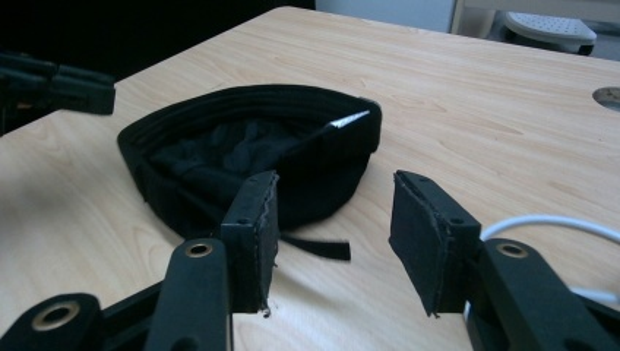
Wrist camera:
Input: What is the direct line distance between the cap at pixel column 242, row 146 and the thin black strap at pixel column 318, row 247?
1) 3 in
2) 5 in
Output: 2) 5 in
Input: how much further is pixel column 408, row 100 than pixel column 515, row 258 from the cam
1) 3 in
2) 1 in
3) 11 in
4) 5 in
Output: 3) 11 in
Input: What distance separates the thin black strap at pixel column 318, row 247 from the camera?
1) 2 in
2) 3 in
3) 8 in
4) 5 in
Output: 3) 8 in
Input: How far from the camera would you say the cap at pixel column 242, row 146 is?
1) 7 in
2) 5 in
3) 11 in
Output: 3) 11 in
